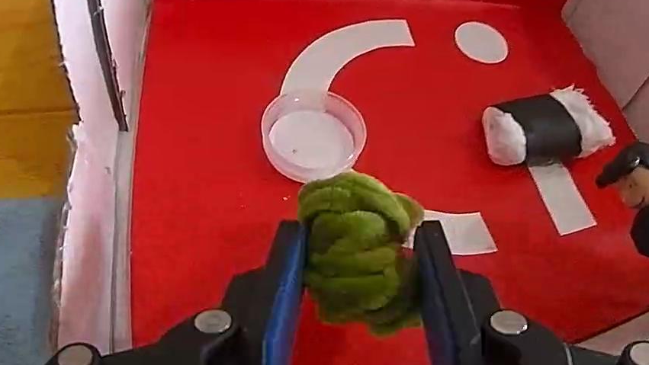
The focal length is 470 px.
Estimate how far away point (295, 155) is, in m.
0.178
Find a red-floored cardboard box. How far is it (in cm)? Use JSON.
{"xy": [222, 14], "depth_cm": 22.0}
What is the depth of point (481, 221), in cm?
17.8
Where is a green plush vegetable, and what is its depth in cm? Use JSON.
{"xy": [355, 251], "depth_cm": 10.6}
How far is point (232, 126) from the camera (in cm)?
18.3
